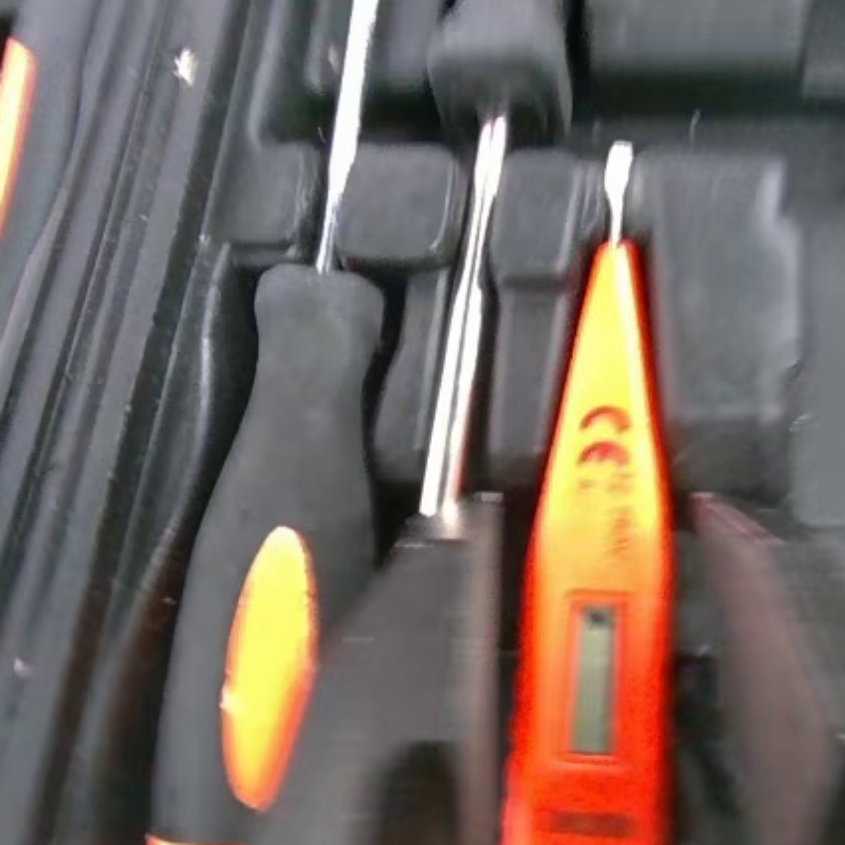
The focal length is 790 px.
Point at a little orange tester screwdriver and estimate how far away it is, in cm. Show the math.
Location: (581, 595)
Opposite edges: (536, 530), (672, 544)
Size in pixels = √((672 - 536)² + (544 - 530)²) = 137 px
Physical size ≈ 1.6 cm
Depth = focal length × physical size / size in pixels = 790 × 1.6 / 137 = 9.2 cm
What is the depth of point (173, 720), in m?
0.09
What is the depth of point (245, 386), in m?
0.11
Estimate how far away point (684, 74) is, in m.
0.12
